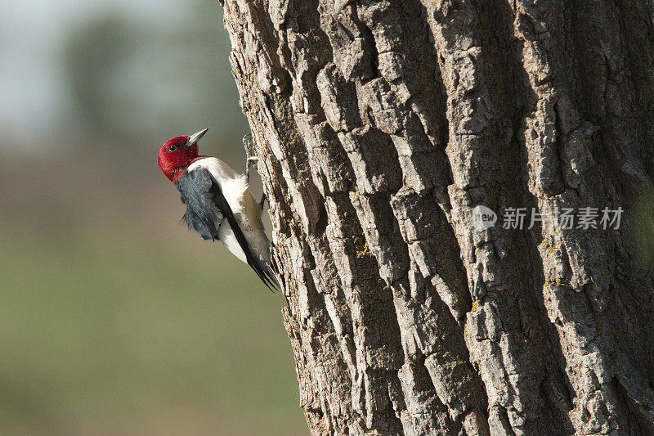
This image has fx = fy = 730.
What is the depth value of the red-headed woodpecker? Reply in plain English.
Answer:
Estimated at 79.2 cm.
